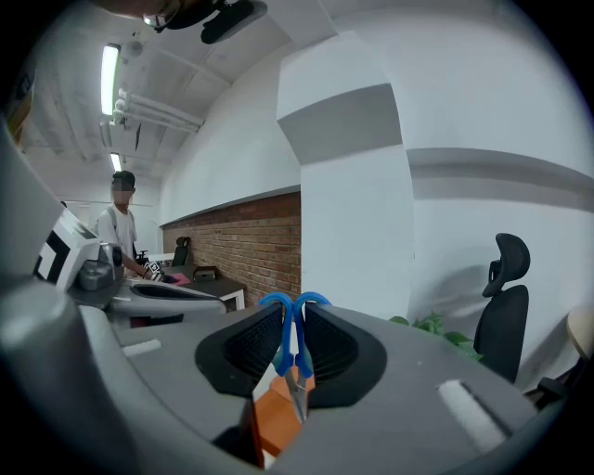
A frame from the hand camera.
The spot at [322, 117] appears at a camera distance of 0.388 m.
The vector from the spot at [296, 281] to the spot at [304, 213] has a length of 0.466 m.
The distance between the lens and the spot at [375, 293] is 0.419 m.
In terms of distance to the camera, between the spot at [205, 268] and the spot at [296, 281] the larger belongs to the spot at [205, 268].
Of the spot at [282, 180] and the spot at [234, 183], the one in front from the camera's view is the spot at [282, 180].
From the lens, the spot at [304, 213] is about 0.575 m away.
